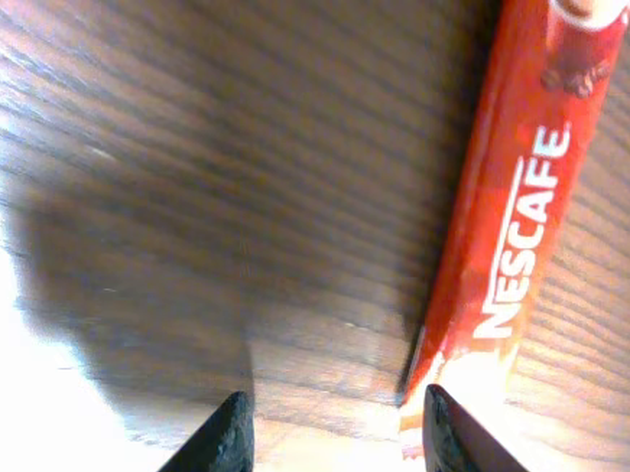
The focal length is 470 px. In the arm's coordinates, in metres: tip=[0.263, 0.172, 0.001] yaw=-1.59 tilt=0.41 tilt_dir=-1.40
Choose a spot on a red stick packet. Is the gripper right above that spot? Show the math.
Red stick packet: at (558, 35)
Spot straight below the gripper: (307, 396)
Error right in the image ~ 0.044 m
Error up in the image ~ 0.075 m
Image right, in the arm's axes = (cos(yaw), sin(yaw)) = (cos(-1.59), sin(-1.59)) = (-0.019, -1.000)
Image up, in the arm's axes = (-sin(yaw), cos(yaw)) = (1.000, -0.019)
Move = error right * image right + error up * image up = 0.044 * (-0.019, -1.000) + 0.075 * (1.000, -0.019) = (0.074, -0.045) m
Target = tip + move = (0.263, 0.172) + (0.074, -0.045) = (0.337, 0.127) m
Length of the move = sqrt(0.074**2 + (-0.045)**2) = 0.087 m
Lined up (within 0.02 m)? 0.087 >= 0.02, so no
